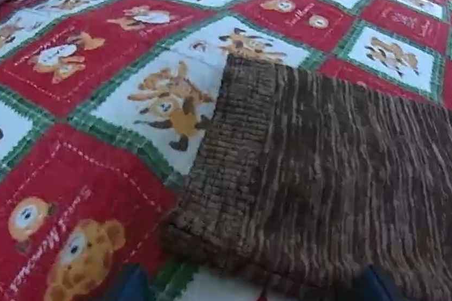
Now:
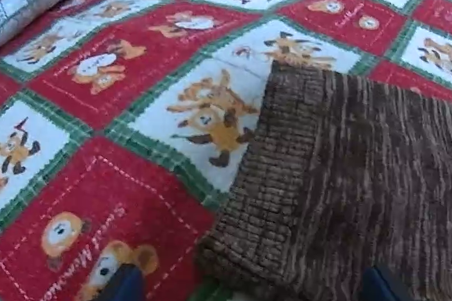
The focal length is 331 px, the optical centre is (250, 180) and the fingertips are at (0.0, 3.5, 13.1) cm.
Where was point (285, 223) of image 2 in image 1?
[243, 200]
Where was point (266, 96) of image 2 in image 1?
[222, 86]
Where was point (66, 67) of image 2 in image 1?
[27, 57]
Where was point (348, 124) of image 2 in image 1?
[299, 113]
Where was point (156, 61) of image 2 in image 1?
[115, 52]
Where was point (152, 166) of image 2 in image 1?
[116, 149]
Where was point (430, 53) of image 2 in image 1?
[376, 51]
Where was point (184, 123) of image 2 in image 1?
[145, 110]
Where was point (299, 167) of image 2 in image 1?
[254, 150]
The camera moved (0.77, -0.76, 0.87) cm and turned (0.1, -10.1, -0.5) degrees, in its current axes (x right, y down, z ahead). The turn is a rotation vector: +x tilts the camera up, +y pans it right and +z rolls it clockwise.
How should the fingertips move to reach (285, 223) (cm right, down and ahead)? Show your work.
Match in image 1: (243, 200)
Lens distortion: small
Corrected for the turn = (243, 200) rotated by (-0.1, 10.1, 0.5) degrees = (302, 201)
Disparity in y = 201 - 223 = -22 px
Pixels from centre = 201 - 180 = 21 px
Depth = (focal length * move down - pixels from centre * move ahead) / disparity = (331 * (-0.76) - 21 * 0.87) / (-22) = (-251.56 - 18.27) / (-22) = -269.83 / (-22) = 12.3 cm
Right of the camera = (x - centre x) * depth / focal length = (285 - 250) * 12.3 / 331 = 1.3 cm
Down from the camera = (y - centre y) * depth / focal length = (223 - 180) * 12.3 / 331 = 1.6 cm
Offset = (right, down, depth) - fingertips = (1.3, 1.6, 12.3) - (0.0, 3.5, 13.1) = (1.3, -1.9, -0.8) cm
Between the fingers? no
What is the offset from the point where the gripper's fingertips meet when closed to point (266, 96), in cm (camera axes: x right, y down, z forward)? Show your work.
Match in image 1: (222, 86)
Lens distortion: too large to triangulate
Estimated depth ~ 16.6 cm
Right of the camera = (x - centre x) * depth / focal length = (266 - 250) * 16.6 / 331 = 0.8 cm
Down from the camera = (y - centre y) * depth / focal length = (96 - 180) * 16.6 / 331 = -4.2 cm
Offset = (right, down, depth) - fingertips = (0.8, -4.2, 16.6) - (0.0, 3.5, 13.1) = (0.8, -7.7, 3.5) cm
Between the fingers? no
